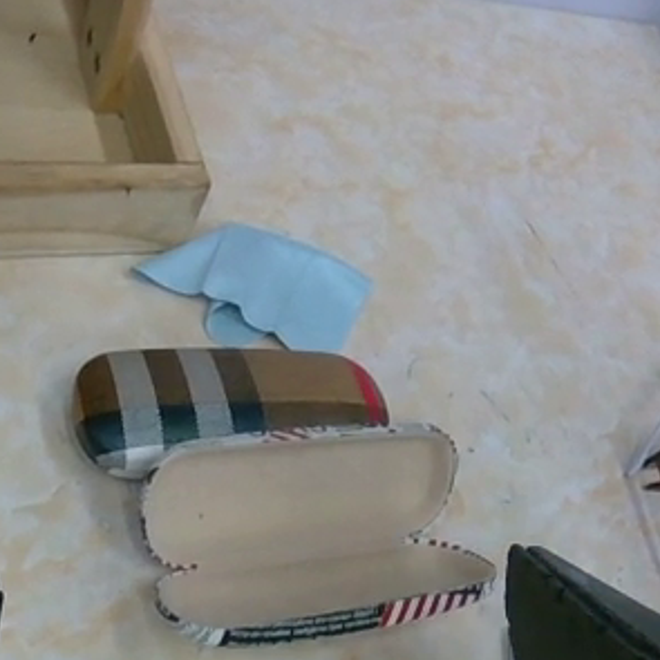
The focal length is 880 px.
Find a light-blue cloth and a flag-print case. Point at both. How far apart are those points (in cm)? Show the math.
Light-blue cloth: at (267, 283), depth: about 48.3 cm
Flag-print case: at (287, 529), depth: about 41.7 cm
Offset in the image plane: about 13.1 cm
Depth offset = 48.3 - 41.7 = 6.6 cm
Distance = sqrt(offset in the image plane^2 + depth offset^2) = sqrt(13.1^2 + 6.6^2) = 14.7 cm
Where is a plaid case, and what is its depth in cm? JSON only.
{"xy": [148, 401], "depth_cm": 38.9}
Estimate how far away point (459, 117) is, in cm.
63.0
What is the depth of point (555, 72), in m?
0.703
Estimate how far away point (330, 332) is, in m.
0.490
